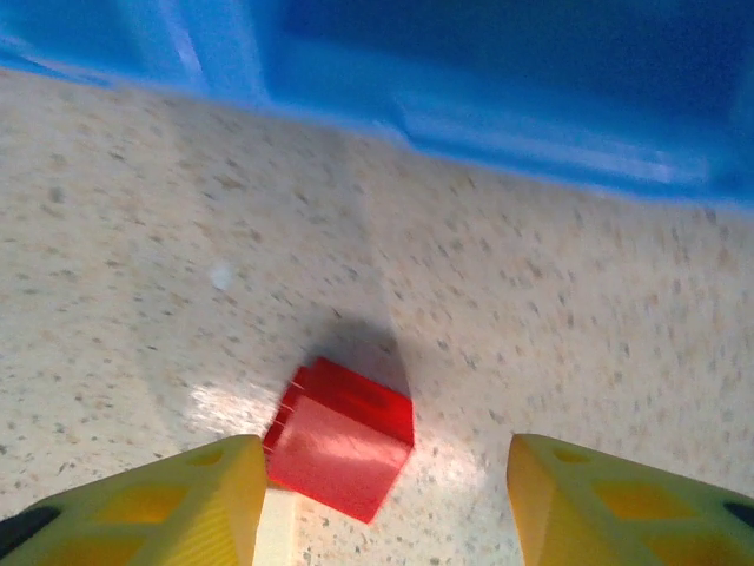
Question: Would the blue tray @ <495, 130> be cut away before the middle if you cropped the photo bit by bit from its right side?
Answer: yes

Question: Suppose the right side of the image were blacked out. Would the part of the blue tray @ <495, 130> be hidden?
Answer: yes

